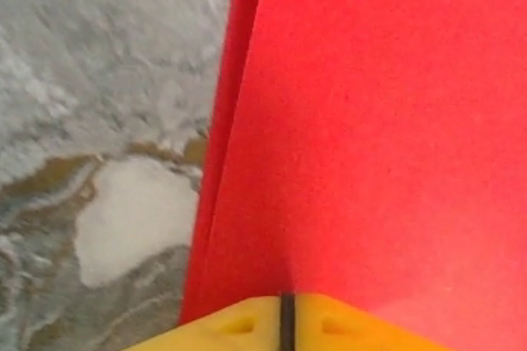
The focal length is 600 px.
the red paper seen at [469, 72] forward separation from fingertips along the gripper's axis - 0.017 meters
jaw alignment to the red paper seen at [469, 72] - Right: 0.028 meters / up: 0.036 meters
